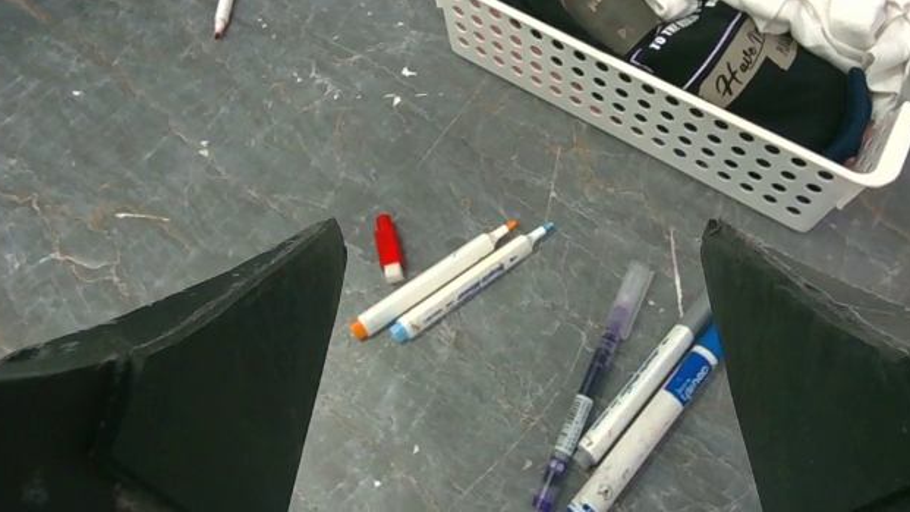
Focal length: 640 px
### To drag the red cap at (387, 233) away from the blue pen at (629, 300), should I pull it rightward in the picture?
no

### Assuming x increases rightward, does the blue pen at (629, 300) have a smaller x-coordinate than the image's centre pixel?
no

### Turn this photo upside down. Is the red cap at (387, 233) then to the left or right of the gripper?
right

